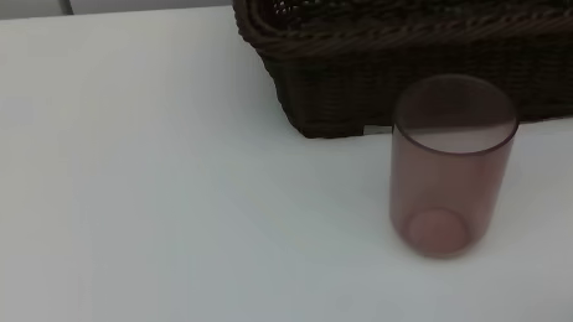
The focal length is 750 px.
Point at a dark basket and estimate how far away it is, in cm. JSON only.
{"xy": [350, 19], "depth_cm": 65.7}
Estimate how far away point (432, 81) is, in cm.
43.5
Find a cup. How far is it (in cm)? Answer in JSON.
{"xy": [455, 123], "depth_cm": 43.1}
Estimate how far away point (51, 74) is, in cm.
61.8
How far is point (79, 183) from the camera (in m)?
0.535
